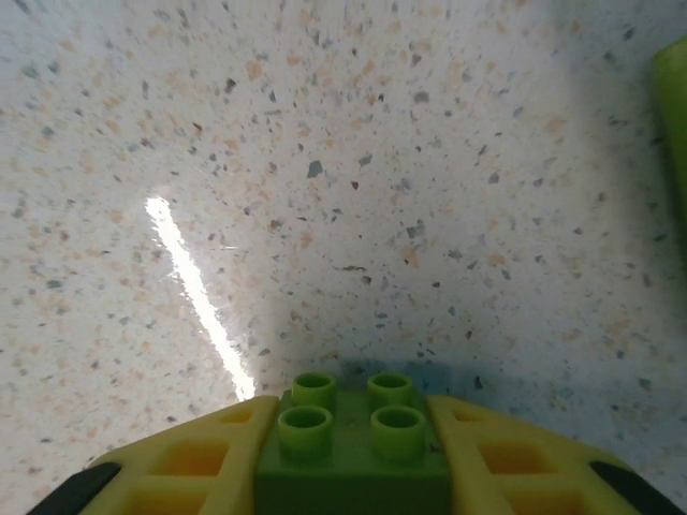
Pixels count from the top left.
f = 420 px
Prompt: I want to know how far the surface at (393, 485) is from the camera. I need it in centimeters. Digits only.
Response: 6.5

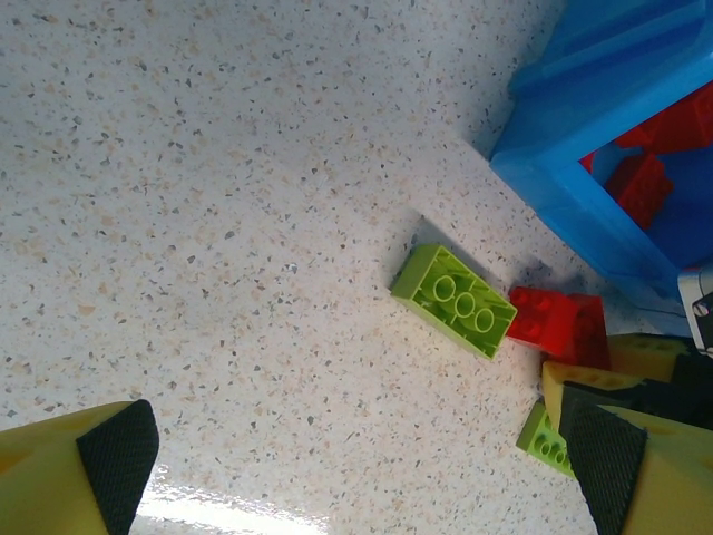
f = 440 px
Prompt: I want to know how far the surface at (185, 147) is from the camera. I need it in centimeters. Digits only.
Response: 17.8

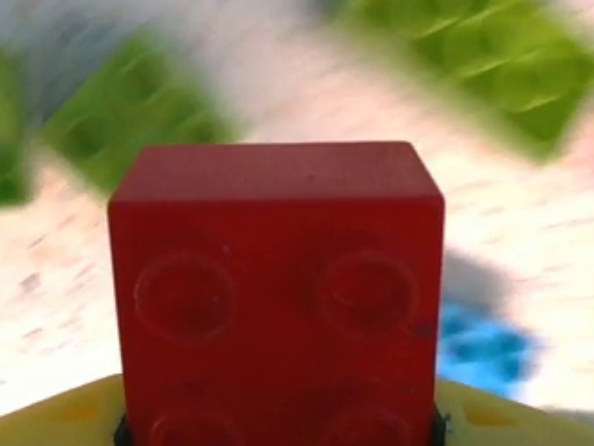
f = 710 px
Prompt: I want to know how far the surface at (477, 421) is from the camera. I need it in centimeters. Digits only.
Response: 7.9

